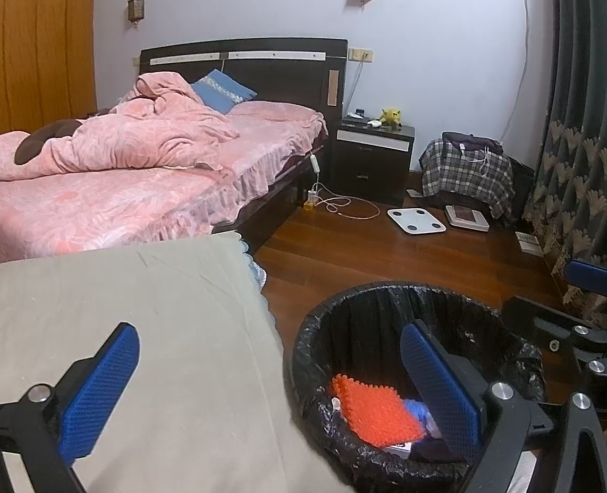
Input: Of the spot at pixel (x=356, y=137) and the spot at pixel (x=470, y=410), which lies nearer to the camera?
Output: spot at pixel (x=470, y=410)
Input: between the spot at pixel (x=290, y=30) and the spot at pixel (x=102, y=181) which is further from camera
Output: spot at pixel (x=290, y=30)
Input: Could you estimate how much farther the spot at pixel (x=462, y=174) is from the camera than the spot at pixel (x=472, y=385)? (in cm) Digits only.
Output: 179.7
